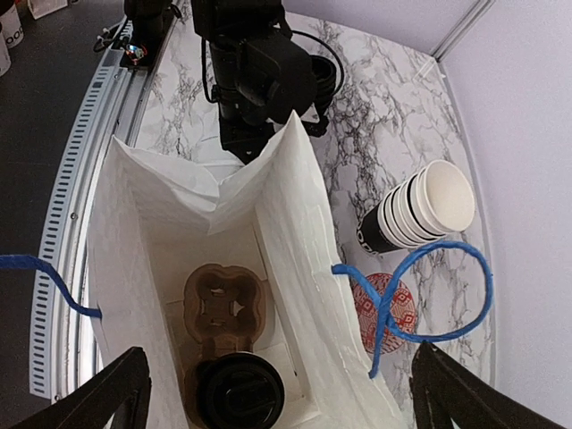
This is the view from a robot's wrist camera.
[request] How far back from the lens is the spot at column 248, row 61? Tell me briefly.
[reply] Close to 0.257 meters.
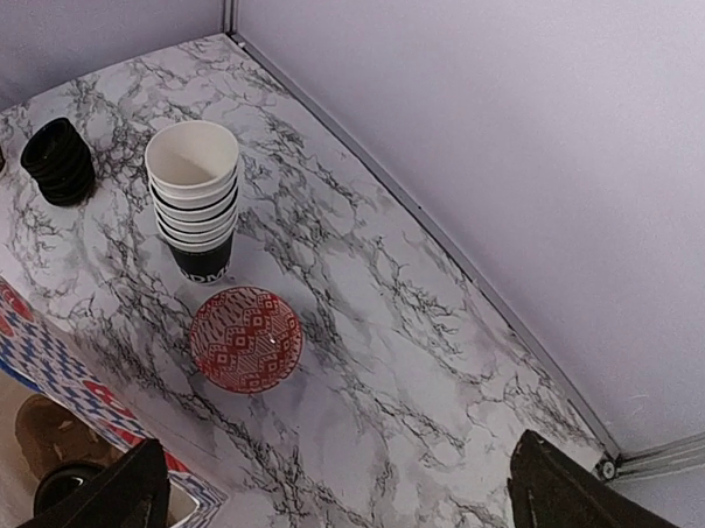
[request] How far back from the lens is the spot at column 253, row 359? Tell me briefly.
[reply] Close to 0.433 meters.
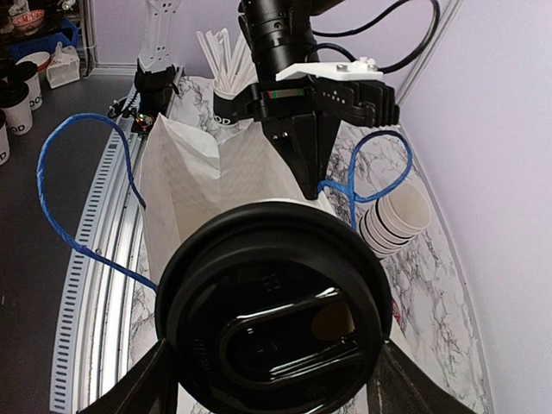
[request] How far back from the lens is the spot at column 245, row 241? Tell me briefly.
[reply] Close to 0.087 meters.
